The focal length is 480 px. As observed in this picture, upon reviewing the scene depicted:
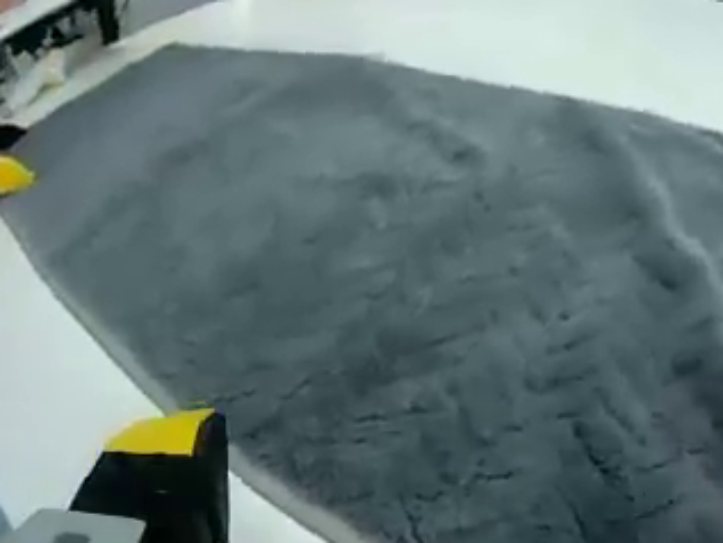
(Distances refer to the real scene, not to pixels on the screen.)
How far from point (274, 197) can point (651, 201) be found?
0.684 feet

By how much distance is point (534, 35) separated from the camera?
18.46 inches

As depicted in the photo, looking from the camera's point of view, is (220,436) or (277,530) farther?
(277,530)

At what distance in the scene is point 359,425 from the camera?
16.0 cm

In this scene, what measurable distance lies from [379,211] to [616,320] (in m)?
0.129

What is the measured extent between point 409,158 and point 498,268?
0.352 ft

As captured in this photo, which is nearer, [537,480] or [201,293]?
[537,480]

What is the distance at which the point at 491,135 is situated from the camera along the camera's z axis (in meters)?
0.292

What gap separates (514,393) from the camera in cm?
15.7

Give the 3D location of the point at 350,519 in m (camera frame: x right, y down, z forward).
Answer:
(-0.008, 0.076, 0.135)

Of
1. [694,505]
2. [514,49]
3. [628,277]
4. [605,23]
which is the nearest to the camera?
[694,505]

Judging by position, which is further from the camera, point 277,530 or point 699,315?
point 699,315

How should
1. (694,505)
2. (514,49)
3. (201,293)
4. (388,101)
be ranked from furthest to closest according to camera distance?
(514,49), (388,101), (201,293), (694,505)

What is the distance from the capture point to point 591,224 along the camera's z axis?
0.215 meters

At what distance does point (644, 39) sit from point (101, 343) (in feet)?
1.955

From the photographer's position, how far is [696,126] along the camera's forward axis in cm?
27.3

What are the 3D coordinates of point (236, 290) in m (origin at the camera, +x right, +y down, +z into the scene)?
(-0.058, 0.010, 0.217)

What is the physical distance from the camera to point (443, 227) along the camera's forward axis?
9.04 inches

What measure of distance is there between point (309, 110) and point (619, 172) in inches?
9.01

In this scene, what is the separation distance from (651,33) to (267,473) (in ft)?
2.053

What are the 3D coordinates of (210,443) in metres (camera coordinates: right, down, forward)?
(-0.037, 0.040, 0.104)

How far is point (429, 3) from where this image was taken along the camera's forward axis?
62.1cm

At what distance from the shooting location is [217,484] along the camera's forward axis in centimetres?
9.7
